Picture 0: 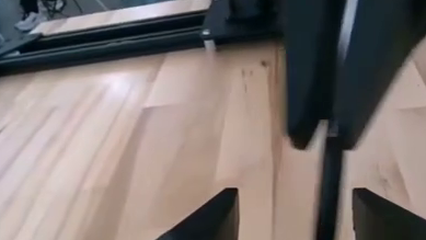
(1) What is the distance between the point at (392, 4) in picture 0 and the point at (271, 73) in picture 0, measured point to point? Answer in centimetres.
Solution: 30cm
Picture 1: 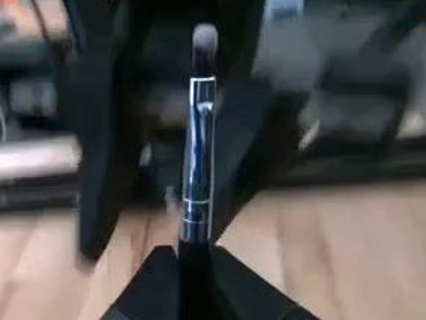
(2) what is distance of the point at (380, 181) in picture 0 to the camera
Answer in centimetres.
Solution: 23cm
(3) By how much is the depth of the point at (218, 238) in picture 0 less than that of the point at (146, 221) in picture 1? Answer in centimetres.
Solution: 46cm
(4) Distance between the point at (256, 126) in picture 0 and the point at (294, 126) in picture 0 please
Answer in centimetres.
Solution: 24cm
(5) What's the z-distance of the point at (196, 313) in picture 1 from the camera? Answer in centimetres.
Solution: 10cm
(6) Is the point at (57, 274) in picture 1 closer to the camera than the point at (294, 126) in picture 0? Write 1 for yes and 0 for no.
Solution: 0
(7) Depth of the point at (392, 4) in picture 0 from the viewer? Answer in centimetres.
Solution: 8cm
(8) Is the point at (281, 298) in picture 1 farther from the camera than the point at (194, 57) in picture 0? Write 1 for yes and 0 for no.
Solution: 0
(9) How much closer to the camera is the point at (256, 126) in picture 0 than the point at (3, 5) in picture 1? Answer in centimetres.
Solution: 169cm
